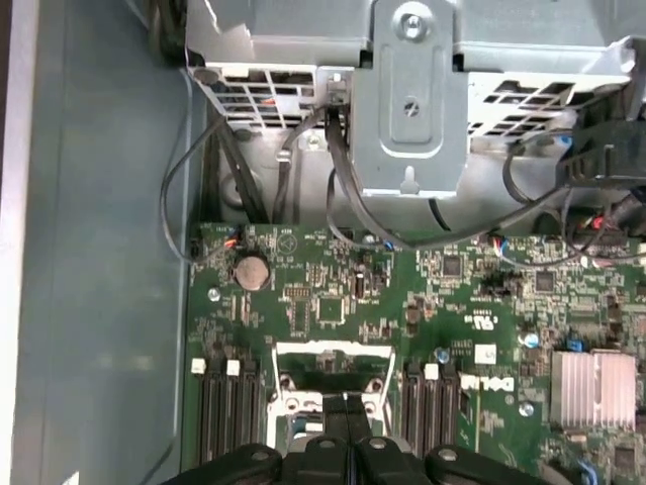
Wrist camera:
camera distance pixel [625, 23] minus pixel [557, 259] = -3.2 in
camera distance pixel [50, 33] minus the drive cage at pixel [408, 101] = -1.8 in
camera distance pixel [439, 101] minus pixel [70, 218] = 1.3 in
